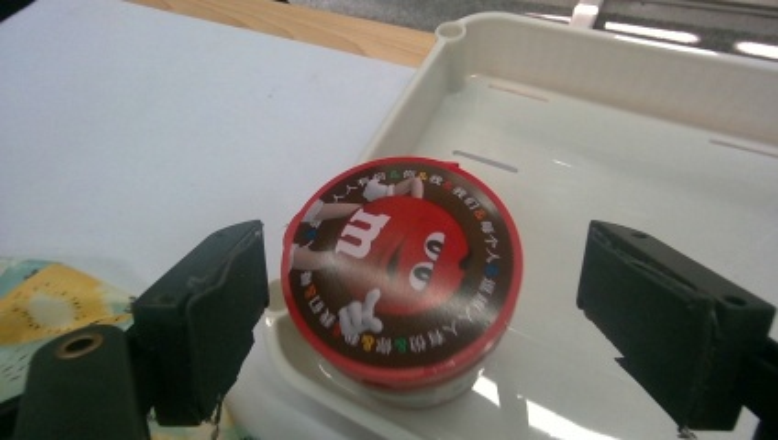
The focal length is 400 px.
Query: relative to the camera, is the white tray at (x=613, y=131) farther or closer than the round red candy tin at (x=444, y=248)?
Result: farther
Query: Robot gripper fingers open to 55 millimetres: is the round red candy tin at (x=444, y=248) too wide to fit between them?
Result: yes
Query: In image coordinates, must the white tray at (x=613, y=131) move up or down to reach the lemon-print cloth at (x=55, y=299)?
Result: down
Query: In relation to the round red candy tin at (x=444, y=248), is the lemon-print cloth at (x=55, y=299) right or left in the image?
Result: left
Query: So in this shot, is the round red candy tin at (x=444, y=248) right or left of the white tray at (x=613, y=131)?
Result: left
Query: In screen terms, is the white tray at (x=613, y=131) up or down from the round red candy tin at (x=444, y=248)?
Result: up
